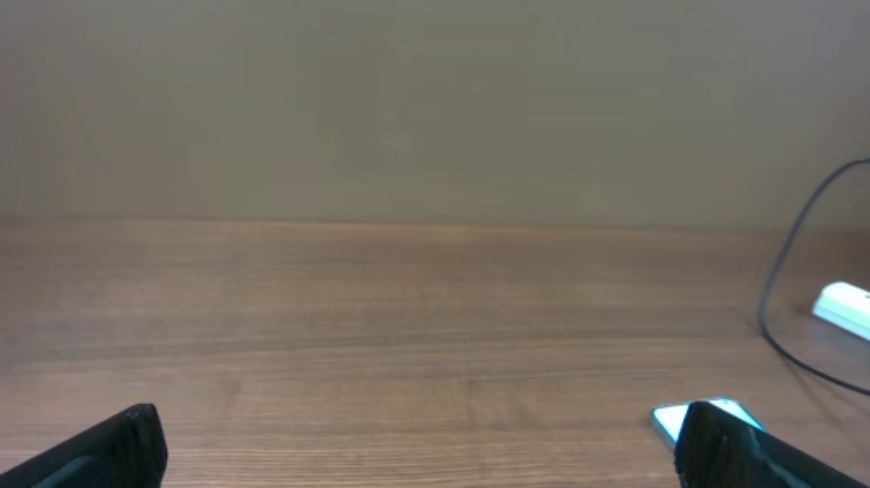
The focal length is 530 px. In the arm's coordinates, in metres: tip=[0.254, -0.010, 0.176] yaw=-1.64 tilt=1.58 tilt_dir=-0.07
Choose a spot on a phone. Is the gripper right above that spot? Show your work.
Phone: pixel (667, 414)
Where the gripper would land: below the picture
Offset right in the picture ~ 0.184 m
Offset up in the picture ~ 0.208 m
Picture right, in the arm's axes = (cos(yaw), sin(yaw)) = (cos(-1.64), sin(-1.64)) = (-0.069, -0.998)
Picture up, in the arm's axes = (-sin(yaw), cos(yaw)) = (0.998, -0.069)
Move = offset right * picture right + offset up * picture up = 0.184 * (-0.069, -0.998) + 0.208 * (0.998, -0.069) = (0.195, -0.198) m
Target = tip + move = (0.254, -0.010) + (0.195, -0.198) = (0.449, -0.208) m
Distance to move = sqrt(0.195**2 + (-0.198)**2) = 0.278 m
Lined up (within 0.02 m)? 0.278 >= 0.02, so no
